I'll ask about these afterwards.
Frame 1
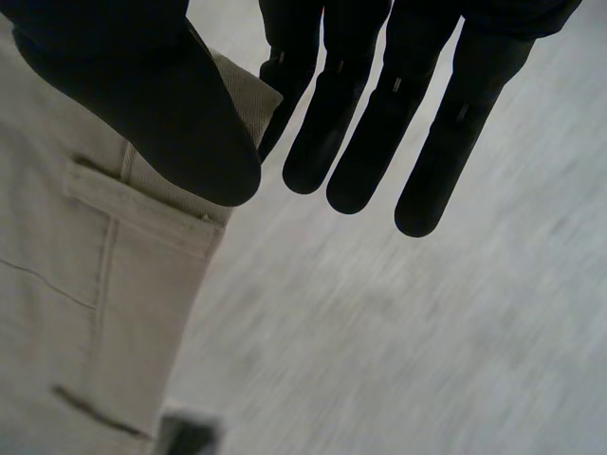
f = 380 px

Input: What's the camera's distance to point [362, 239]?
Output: 54 centimeters
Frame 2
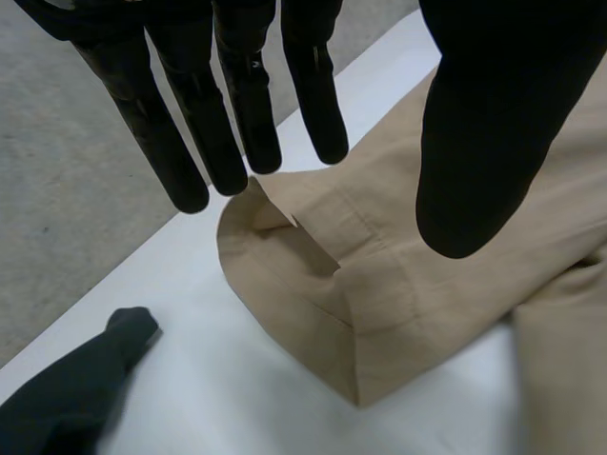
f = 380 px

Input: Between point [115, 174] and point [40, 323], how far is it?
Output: 23 centimeters
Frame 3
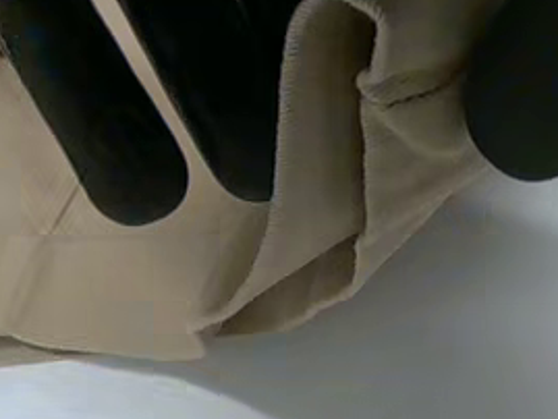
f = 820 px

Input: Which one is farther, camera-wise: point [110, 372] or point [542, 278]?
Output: point [110, 372]
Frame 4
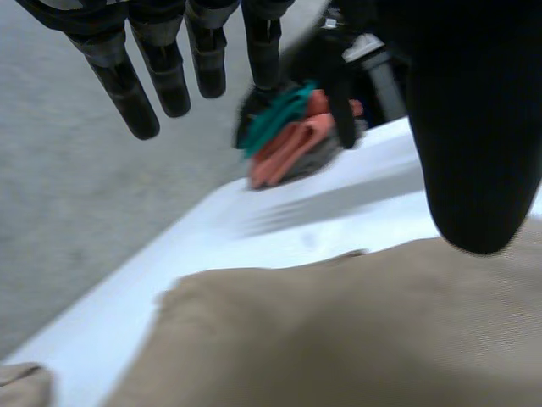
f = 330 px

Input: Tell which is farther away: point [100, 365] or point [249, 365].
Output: point [100, 365]
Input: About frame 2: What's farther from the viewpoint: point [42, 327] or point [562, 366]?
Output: point [42, 327]
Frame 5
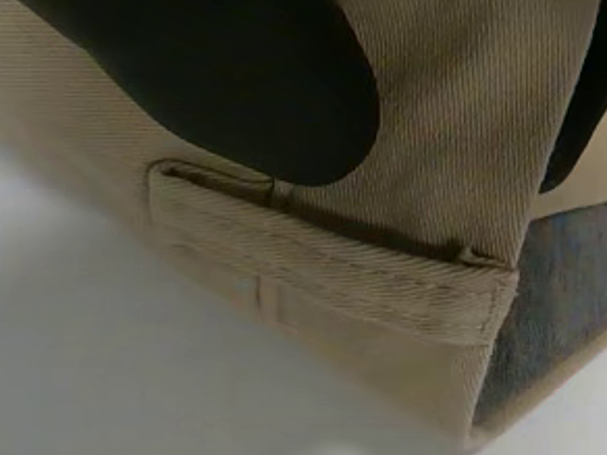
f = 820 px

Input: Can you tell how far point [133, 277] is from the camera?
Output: 17 centimeters
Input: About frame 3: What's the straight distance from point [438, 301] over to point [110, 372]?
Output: 10 centimeters
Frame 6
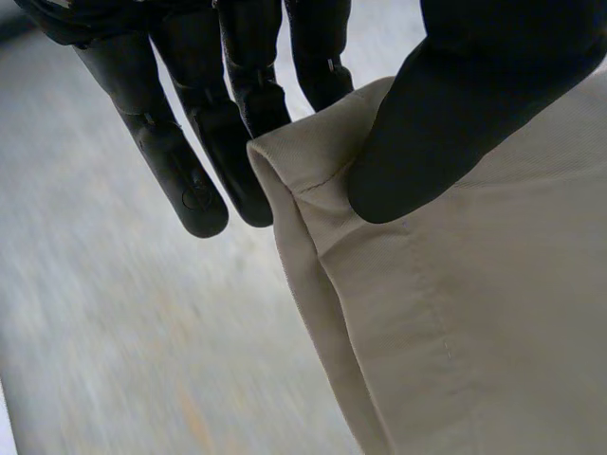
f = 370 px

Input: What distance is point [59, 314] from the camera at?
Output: 65 centimeters
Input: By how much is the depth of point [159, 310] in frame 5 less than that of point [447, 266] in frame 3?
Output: 3 centimeters
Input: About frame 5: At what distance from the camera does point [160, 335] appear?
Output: 17 centimeters
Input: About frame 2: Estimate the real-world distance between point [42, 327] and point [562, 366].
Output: 58 centimeters
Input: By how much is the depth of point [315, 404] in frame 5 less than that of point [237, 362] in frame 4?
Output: 5 centimeters
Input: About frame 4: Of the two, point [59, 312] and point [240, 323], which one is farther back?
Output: point [59, 312]
